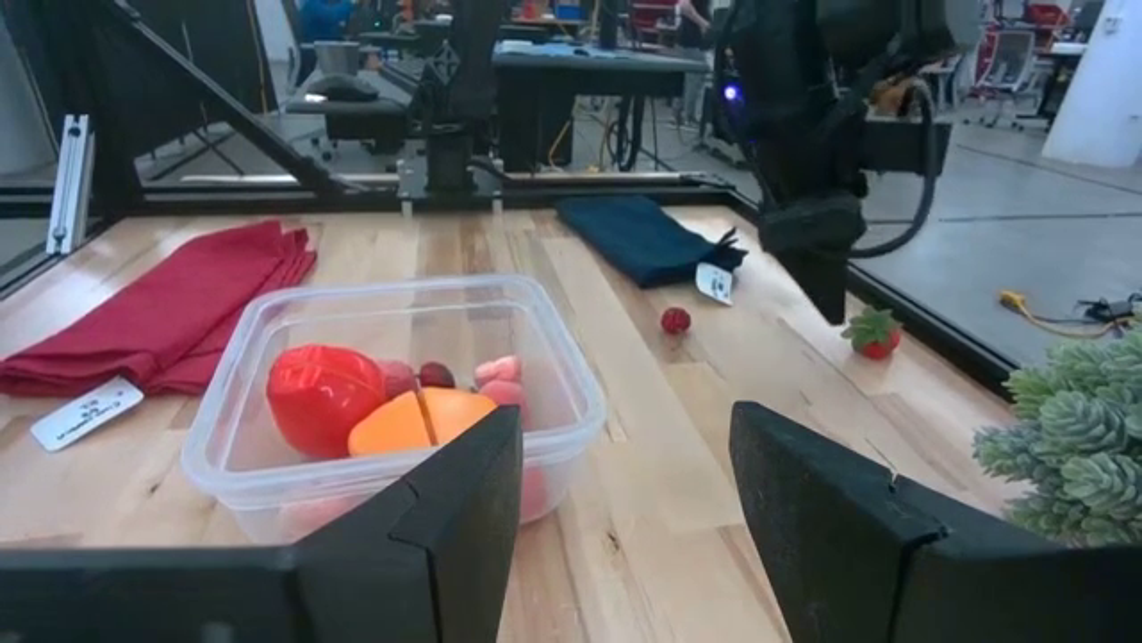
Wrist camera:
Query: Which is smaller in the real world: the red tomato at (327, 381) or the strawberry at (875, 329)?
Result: strawberry
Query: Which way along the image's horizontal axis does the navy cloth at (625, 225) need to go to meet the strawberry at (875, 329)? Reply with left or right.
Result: right
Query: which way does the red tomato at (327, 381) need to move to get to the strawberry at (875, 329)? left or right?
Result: right
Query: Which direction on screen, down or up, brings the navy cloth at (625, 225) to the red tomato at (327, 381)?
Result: down
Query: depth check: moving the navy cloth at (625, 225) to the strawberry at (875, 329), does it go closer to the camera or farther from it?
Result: closer
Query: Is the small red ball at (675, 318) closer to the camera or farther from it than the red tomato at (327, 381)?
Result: farther
